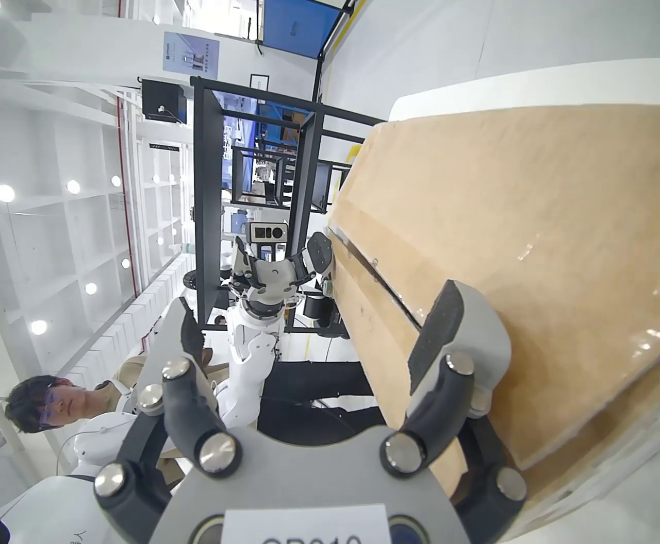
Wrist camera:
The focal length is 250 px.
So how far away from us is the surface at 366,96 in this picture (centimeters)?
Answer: 202.0
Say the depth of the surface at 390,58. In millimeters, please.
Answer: 1720
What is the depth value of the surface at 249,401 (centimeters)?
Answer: 50.1
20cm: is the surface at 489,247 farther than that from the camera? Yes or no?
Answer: No
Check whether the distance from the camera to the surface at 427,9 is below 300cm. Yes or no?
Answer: Yes
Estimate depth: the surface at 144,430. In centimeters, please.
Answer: 7.1
